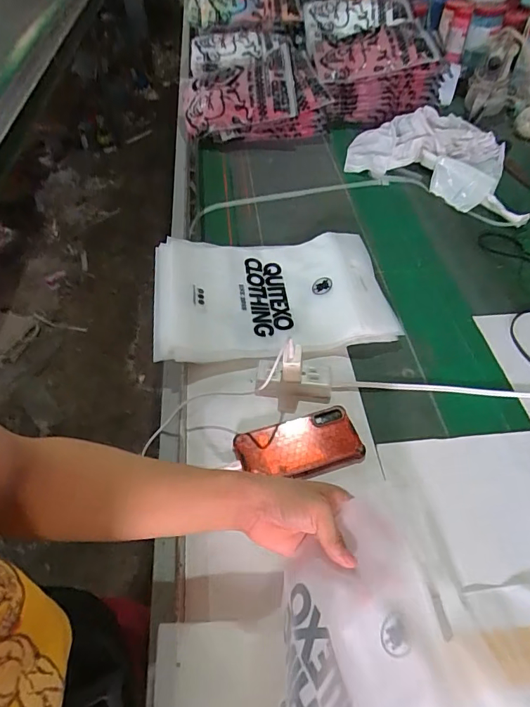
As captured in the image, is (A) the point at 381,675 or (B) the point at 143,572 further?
(B) the point at 143,572

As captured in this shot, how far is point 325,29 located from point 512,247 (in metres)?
0.94

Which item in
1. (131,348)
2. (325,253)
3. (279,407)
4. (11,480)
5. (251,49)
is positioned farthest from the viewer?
(131,348)

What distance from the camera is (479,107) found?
1185 mm

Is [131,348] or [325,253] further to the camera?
[131,348]

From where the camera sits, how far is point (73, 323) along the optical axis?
1.83 metres

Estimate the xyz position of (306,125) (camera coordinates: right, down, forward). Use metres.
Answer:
(0.111, -0.604, 1.154)

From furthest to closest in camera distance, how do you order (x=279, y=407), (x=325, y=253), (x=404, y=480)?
(x=325, y=253)
(x=279, y=407)
(x=404, y=480)

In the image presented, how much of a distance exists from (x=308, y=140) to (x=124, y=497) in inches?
43.83

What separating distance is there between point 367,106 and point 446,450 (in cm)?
102.3

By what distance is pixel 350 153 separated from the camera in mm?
1102

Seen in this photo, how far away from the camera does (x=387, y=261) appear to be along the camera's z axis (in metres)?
0.82

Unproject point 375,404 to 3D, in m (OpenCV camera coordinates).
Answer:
(0.161, 0.074, 0.636)

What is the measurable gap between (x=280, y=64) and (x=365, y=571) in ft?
3.81

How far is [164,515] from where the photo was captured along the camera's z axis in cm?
41.4

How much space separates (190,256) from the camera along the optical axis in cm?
79.9

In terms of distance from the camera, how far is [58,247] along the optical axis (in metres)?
2.07

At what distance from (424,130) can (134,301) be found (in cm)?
127.5

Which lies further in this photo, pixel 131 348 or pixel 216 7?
pixel 131 348

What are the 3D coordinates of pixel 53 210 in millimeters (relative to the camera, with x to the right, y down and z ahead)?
(-1149, -775, 2362)

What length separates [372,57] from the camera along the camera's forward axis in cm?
117.2

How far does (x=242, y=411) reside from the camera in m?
0.63

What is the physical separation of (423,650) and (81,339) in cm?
168.6
